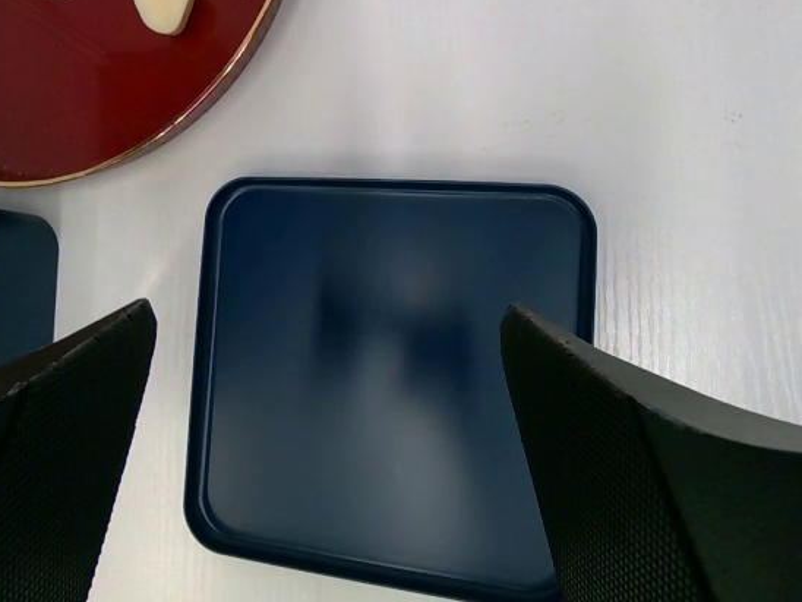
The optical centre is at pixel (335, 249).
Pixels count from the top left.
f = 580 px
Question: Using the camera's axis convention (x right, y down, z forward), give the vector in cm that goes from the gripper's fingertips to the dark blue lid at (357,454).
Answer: [1.3, 8.0, 12.5]

